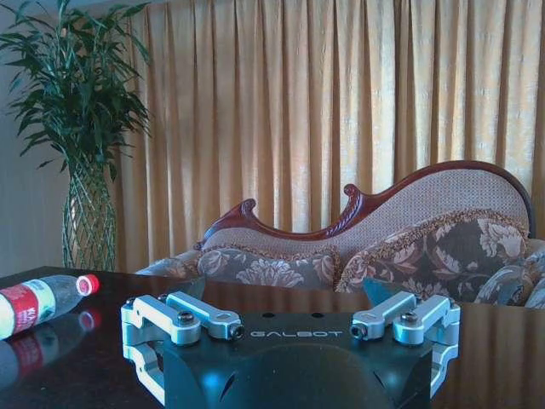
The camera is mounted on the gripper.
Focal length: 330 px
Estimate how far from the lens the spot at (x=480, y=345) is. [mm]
Roughly 402 mm from the viewpoint.
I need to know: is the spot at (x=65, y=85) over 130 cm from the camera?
yes
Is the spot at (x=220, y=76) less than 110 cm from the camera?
no
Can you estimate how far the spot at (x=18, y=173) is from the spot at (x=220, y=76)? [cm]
I get 166 cm.
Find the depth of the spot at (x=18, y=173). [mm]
2441 mm, roughly.
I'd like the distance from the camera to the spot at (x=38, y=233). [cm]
260 cm or so.
